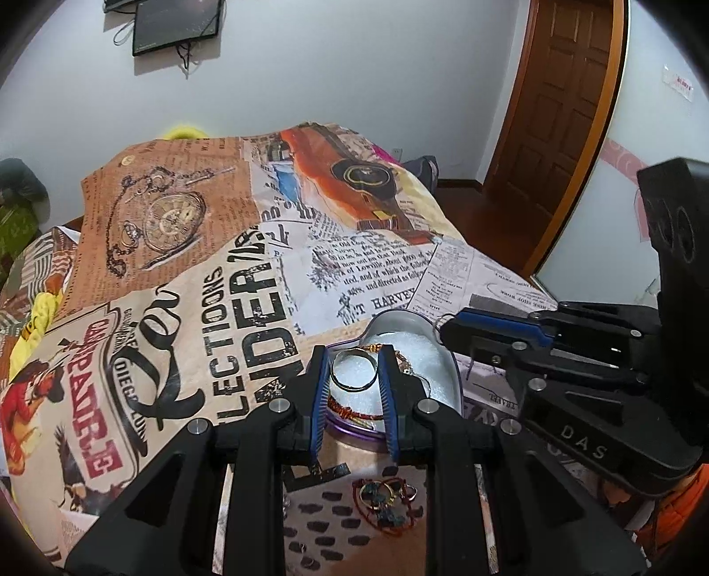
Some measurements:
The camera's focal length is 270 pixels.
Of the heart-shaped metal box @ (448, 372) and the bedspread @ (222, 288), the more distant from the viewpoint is the bedspread.
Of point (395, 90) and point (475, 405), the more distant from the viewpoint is point (395, 90).
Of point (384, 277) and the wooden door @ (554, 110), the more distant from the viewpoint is the wooden door @ (554, 110).
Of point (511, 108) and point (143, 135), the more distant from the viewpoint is point (511, 108).
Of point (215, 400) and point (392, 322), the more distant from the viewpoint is point (392, 322).
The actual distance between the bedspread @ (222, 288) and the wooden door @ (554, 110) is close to 79.0 inches.
